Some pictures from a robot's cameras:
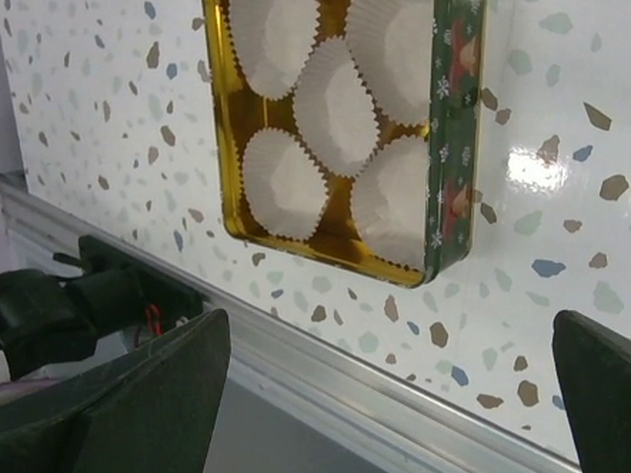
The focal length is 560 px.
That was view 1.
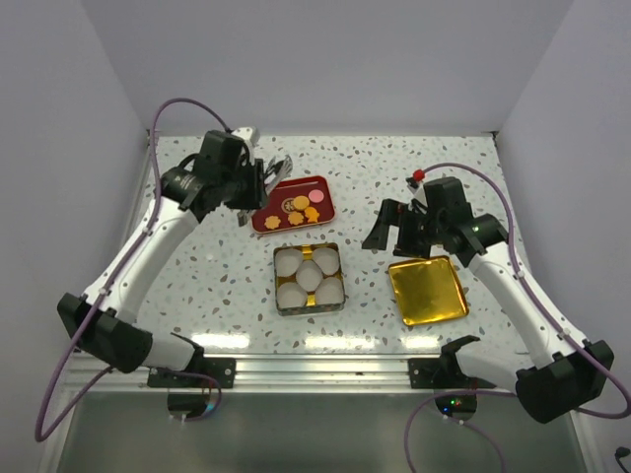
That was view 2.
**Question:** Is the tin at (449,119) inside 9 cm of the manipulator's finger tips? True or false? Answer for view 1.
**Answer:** False.

